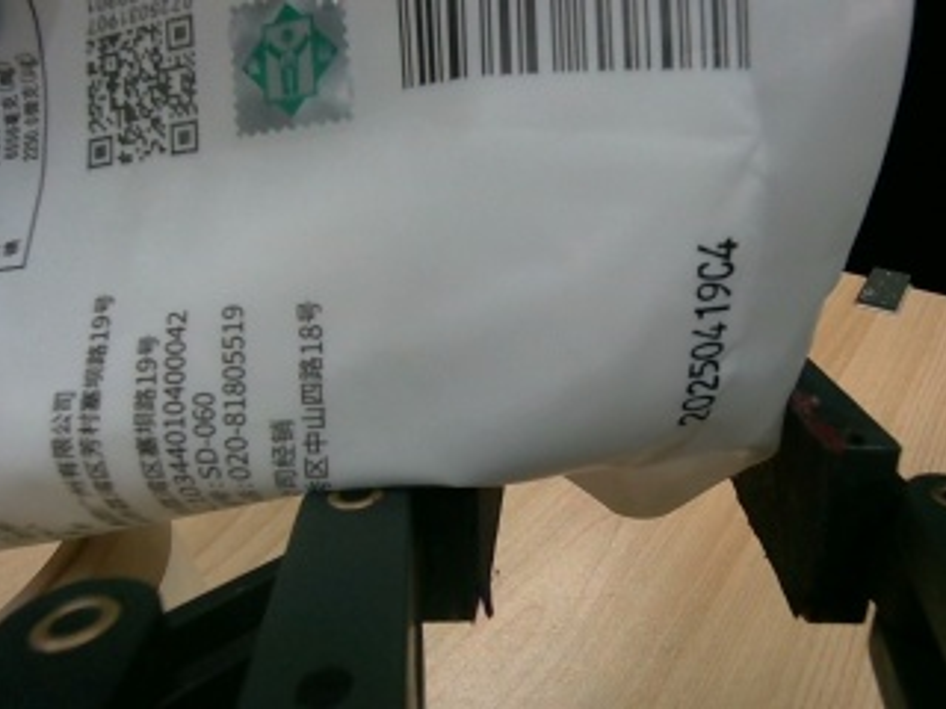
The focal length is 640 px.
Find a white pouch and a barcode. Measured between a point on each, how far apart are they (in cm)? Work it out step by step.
White pouch: pixel (362, 243), depth ≈ 6.4 cm
Barcode: pixel (465, 36), depth ≈ 6.2 cm
Gap in the image plane ≈ 2.3 cm
Depth gap = 6.4 - 6.2 = 0.2 cm
Straight-line distance = √(gap in the image plane² + depth gap²) = √(2.3² + 0.2²) = 2.3 cm
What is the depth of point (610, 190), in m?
0.060
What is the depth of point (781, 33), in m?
0.059
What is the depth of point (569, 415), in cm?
6.4
